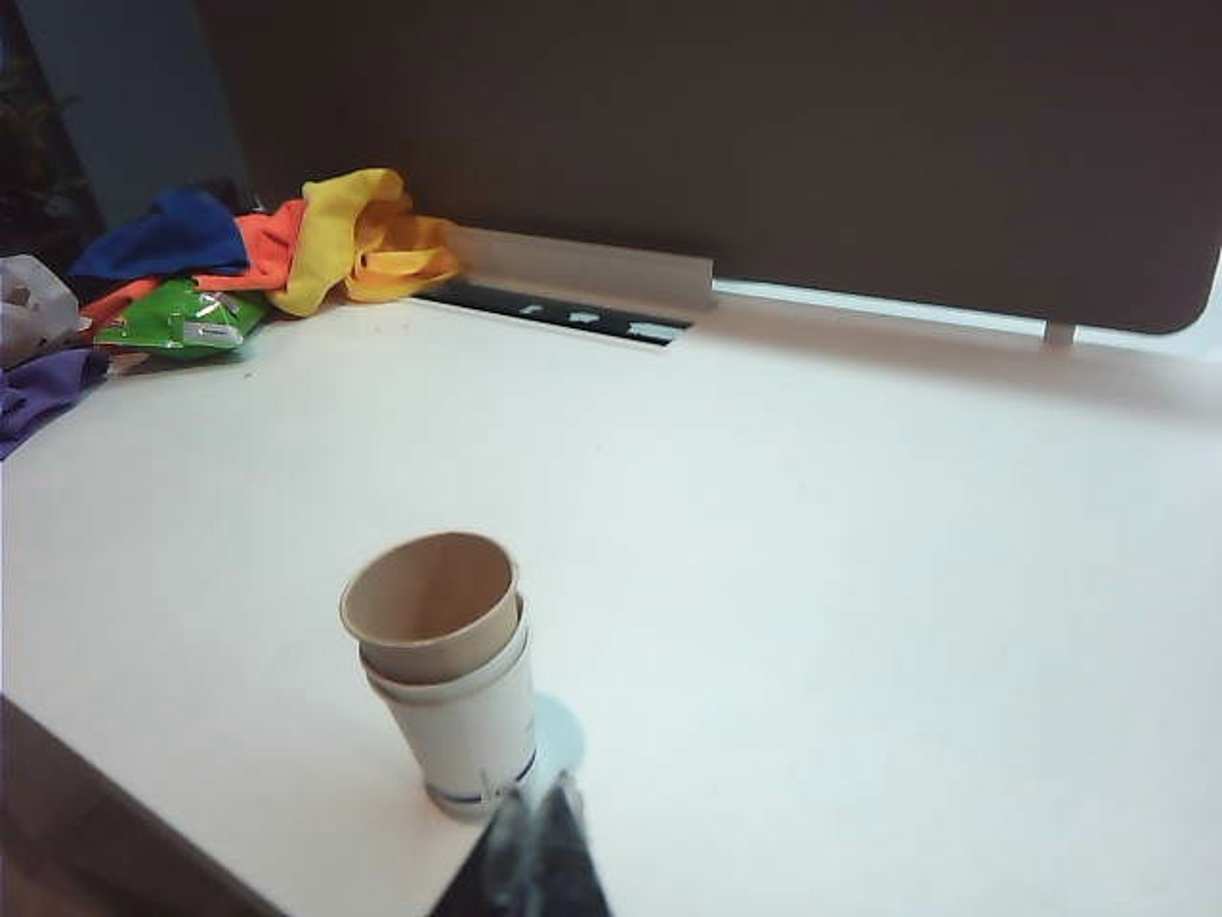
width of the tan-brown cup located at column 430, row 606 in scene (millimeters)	73
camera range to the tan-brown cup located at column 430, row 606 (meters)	0.41
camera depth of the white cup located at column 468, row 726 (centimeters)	37
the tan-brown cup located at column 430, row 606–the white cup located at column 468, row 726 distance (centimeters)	7
